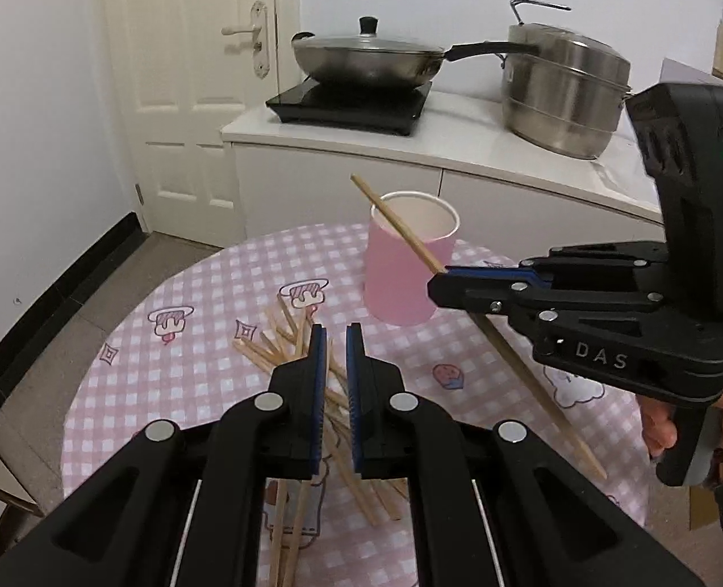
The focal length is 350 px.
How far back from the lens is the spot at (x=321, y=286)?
Roughly 38.8 centimetres.

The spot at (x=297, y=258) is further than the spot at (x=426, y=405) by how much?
Roughly 33.7 centimetres.

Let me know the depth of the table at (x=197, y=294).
Roughly 36.8 centimetres.

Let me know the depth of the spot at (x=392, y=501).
Roughly 23.0 centimetres.

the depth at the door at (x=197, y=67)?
Roughly 92.9 centimetres.

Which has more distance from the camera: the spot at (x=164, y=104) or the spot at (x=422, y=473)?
The spot at (x=164, y=104).

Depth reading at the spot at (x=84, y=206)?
Roughly 119.4 centimetres.

